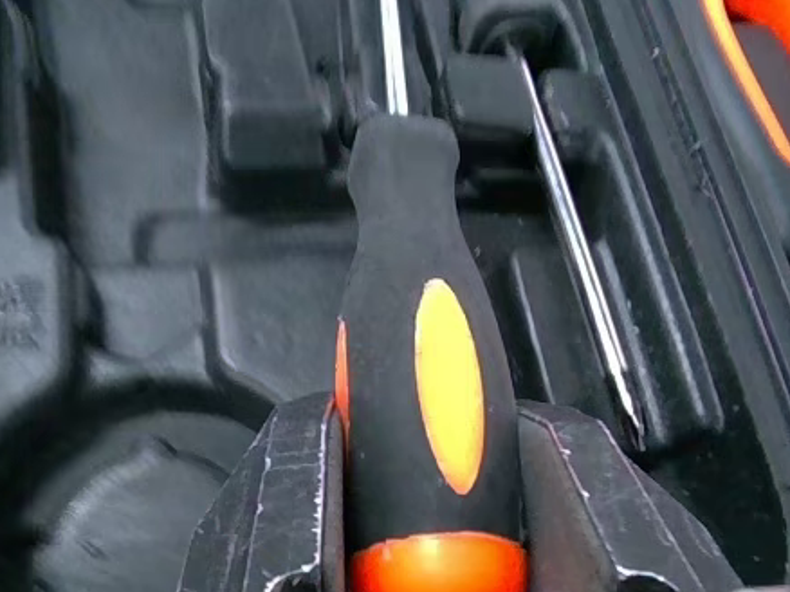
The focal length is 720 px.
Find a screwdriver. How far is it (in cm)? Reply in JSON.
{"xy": [424, 396], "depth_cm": 8.4}
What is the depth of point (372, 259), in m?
0.104
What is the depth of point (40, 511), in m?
0.107
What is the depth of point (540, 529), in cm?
7.8
